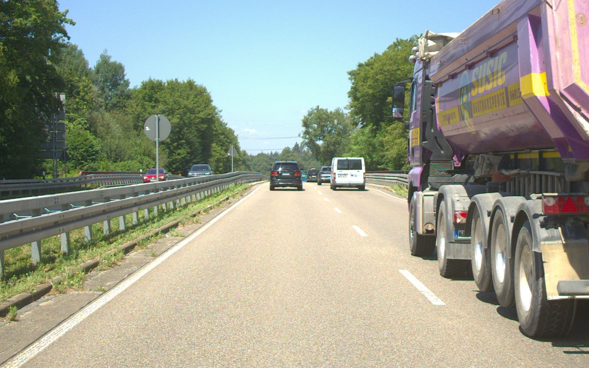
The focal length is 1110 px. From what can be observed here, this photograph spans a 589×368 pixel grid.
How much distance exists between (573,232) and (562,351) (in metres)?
0.95

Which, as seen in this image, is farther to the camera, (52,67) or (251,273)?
(52,67)

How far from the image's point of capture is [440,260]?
1745cm

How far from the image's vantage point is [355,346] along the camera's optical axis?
943 centimetres

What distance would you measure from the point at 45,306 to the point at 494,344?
192 inches

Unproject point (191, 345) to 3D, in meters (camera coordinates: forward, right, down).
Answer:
(9.43, -0.87, 1.36)

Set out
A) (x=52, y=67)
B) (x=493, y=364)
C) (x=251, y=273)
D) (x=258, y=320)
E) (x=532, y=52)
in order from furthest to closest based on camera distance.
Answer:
1. (x=52, y=67)
2. (x=251, y=273)
3. (x=258, y=320)
4. (x=532, y=52)
5. (x=493, y=364)

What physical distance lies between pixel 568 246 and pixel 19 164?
54.1m

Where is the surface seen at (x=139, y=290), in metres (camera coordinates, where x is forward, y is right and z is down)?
(13.51, -1.87, 1.29)

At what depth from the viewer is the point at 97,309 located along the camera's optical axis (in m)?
11.5

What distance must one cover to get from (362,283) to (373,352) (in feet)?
17.4

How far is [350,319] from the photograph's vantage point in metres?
11.0

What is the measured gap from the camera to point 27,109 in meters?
58.6

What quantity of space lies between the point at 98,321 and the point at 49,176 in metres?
58.4

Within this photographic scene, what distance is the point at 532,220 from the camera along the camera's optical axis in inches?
389

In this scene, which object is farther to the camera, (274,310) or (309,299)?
(309,299)

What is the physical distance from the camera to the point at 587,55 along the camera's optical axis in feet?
26.1

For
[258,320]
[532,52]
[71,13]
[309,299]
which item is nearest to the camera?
[532,52]

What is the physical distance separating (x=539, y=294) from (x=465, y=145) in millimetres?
7500

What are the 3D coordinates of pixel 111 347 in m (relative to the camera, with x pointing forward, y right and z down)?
(9.27, -1.52, 1.35)

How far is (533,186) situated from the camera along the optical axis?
1165cm

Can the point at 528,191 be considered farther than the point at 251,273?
No

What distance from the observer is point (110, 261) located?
52.3ft
